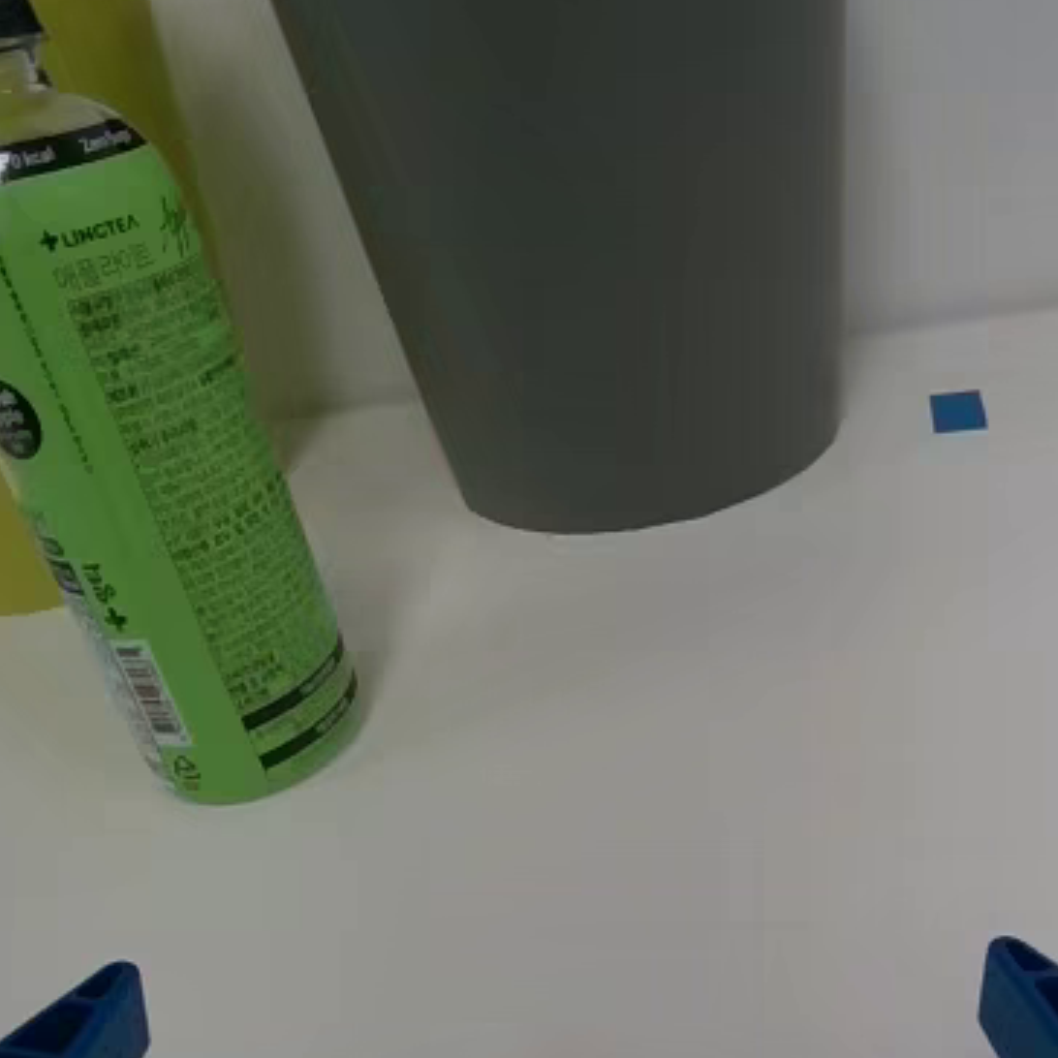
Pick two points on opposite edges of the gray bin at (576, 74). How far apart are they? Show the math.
Physical span ≈ 16.8 cm
Edge pixels: (324, 126), (841, 126)
Apparent span = 841 − 324 = 517 px
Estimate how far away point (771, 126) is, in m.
0.345
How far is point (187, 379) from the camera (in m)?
0.262
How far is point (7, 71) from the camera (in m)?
0.235
